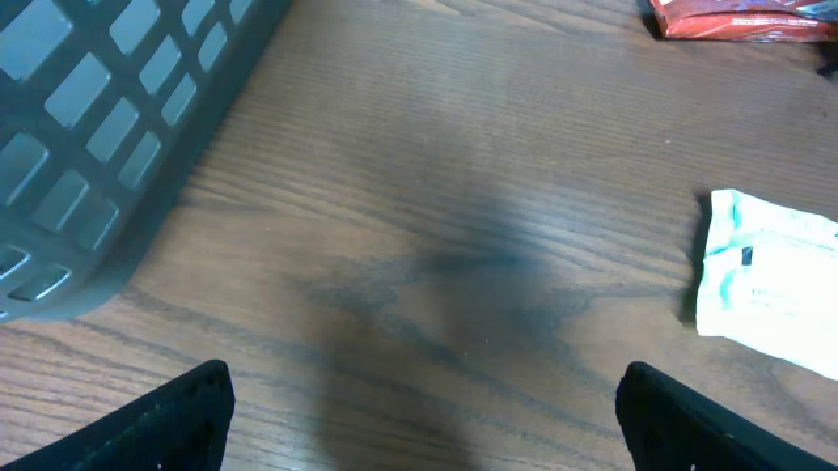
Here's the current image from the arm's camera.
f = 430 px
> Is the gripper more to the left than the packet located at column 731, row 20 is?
yes
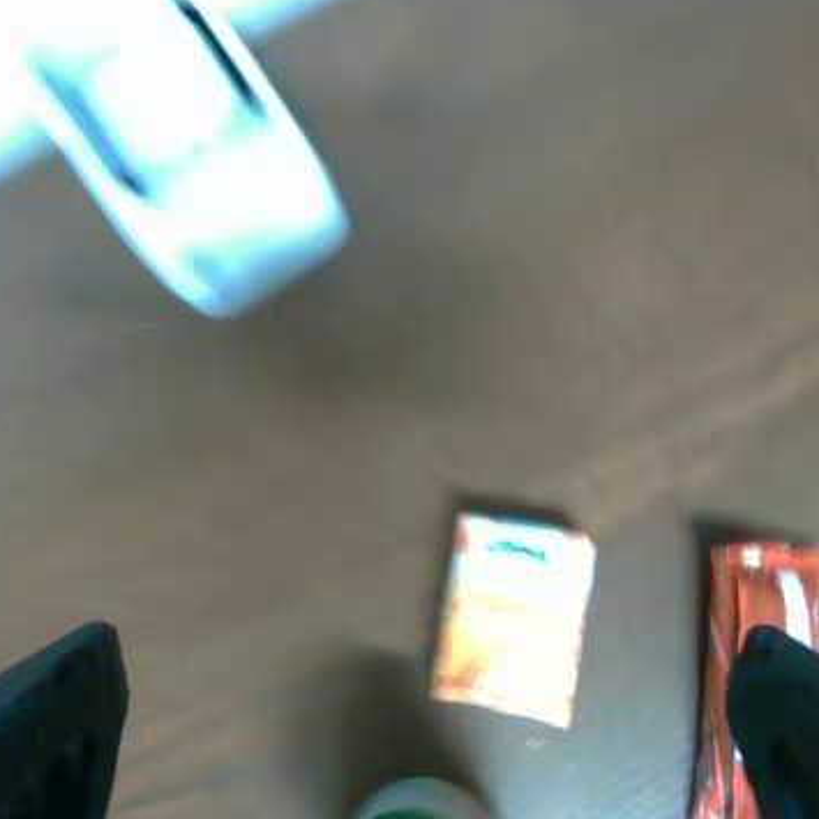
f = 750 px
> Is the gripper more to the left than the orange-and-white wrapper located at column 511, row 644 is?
yes
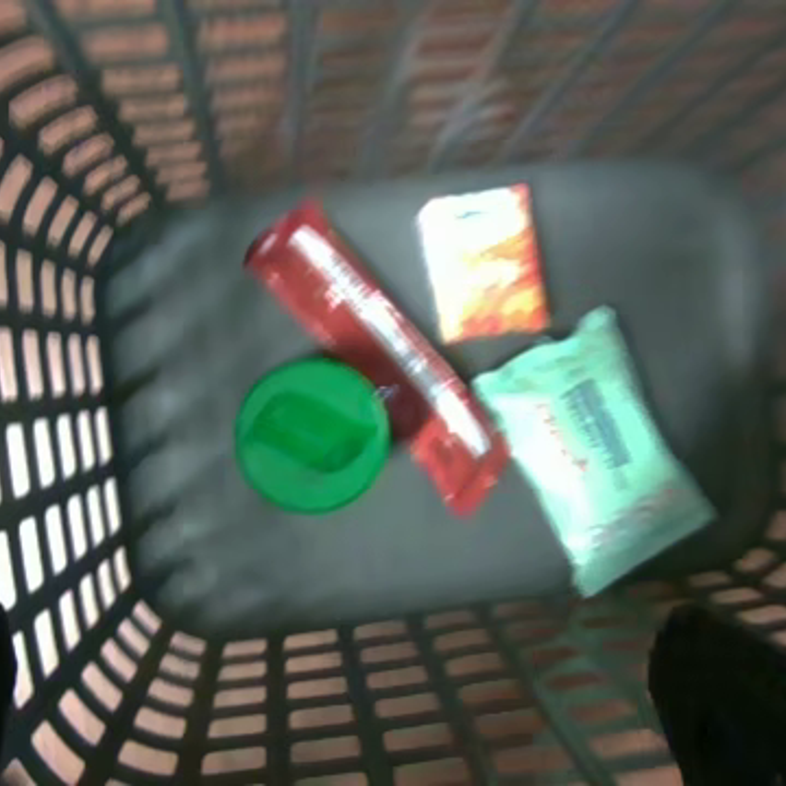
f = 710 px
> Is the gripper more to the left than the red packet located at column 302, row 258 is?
no
